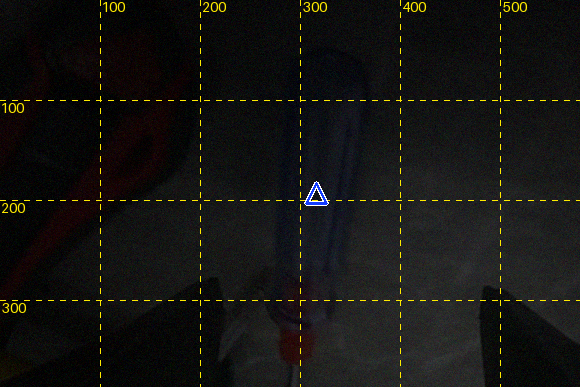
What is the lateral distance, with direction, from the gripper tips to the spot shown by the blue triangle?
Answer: Roughly 0.009 metres to the left for the spot shown by the blue triangle.
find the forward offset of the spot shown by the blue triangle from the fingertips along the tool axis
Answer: Estimated 0.022 metres.
